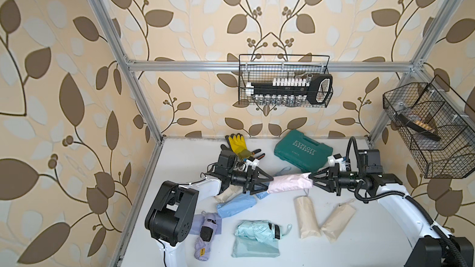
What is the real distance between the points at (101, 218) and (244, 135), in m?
0.75
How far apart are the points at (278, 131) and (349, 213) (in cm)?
55.4
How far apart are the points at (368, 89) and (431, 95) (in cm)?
26.3
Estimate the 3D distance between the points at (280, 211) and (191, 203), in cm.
51.4
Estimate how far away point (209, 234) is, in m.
0.85
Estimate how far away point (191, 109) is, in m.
1.13
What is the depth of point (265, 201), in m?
0.98
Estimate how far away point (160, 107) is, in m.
1.11
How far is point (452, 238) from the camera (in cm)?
43.7
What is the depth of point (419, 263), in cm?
43.9
